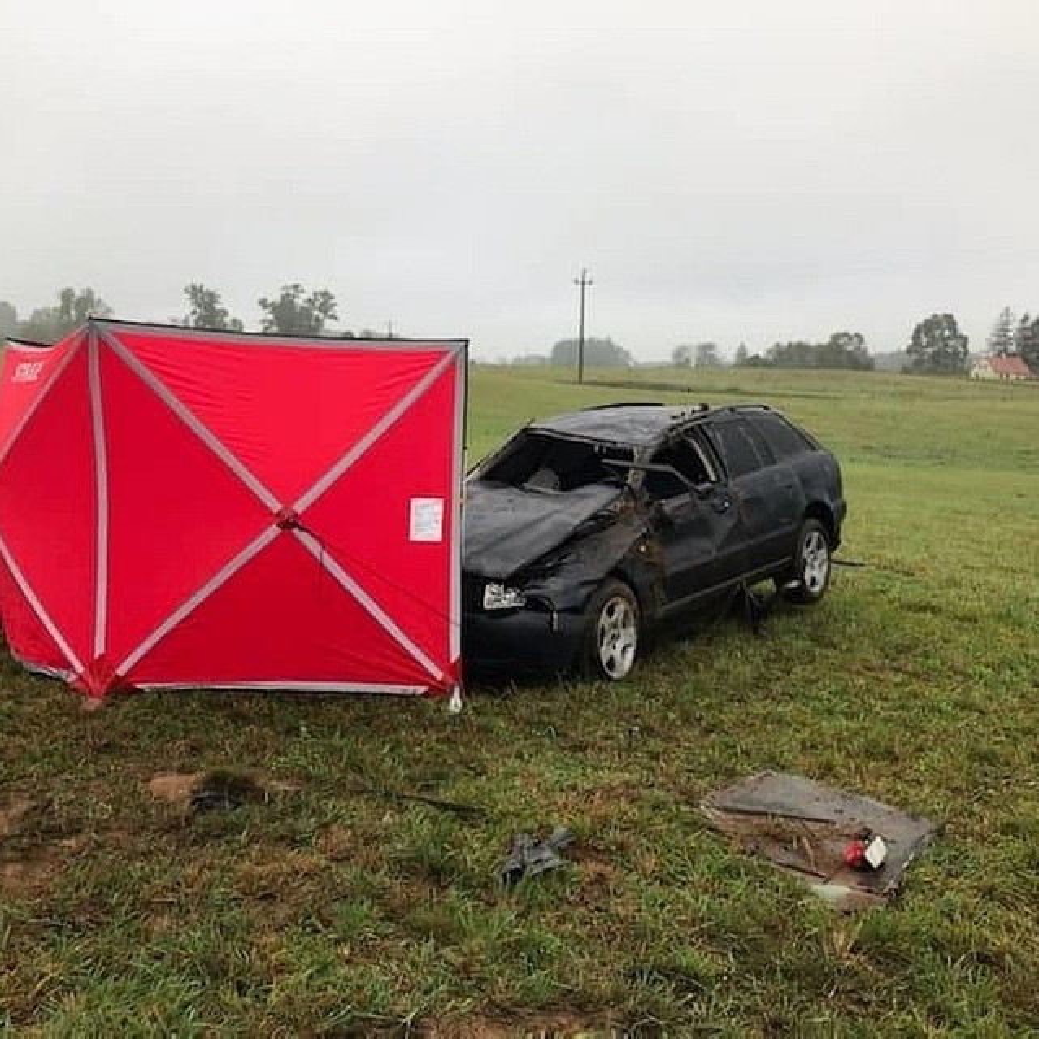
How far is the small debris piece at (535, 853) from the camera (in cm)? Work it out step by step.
Endpoints: (498, 868), (573, 841)
Real span ≈ 30.2 cm
Span in the image = √((573 - 498)² + (868 - 841)²) = 80 px
Focal length ≈ 1090 px
Distance = focal length × real span / span in the image = 1090 × 30.2 / 80 = 411.5 cm
